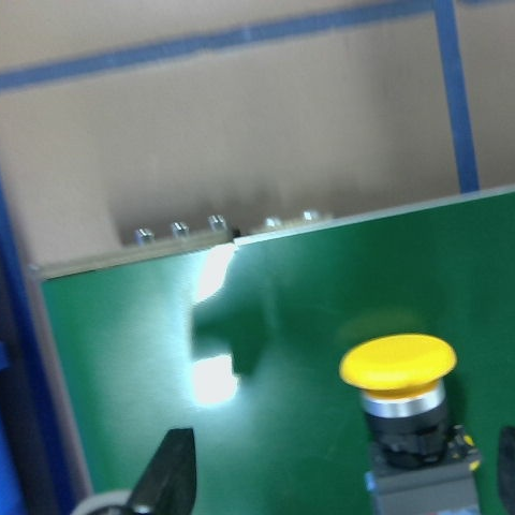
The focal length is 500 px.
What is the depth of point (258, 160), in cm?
25.3
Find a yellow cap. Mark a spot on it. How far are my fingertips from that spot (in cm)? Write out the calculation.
Where the fingertips would meet: at (351, 438), depth ~ 16.0 cm
Yellow cap: at (397, 365), depth ~ 18.1 cm
Ahead = object depth - fingertip depth = 18.1 - 16.0 = 2.1 cm
Right of the fingertips ~ 1.8 cm
Down from the fingertips ~ -1.9 cm
Distance = sqrt(ahead**2 + right**2 + down**2) = sqrt(2.1**2 + 1.8**2 + (-1.9)**2) = 3.4 cm
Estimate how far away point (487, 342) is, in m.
0.193
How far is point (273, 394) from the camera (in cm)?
19.5
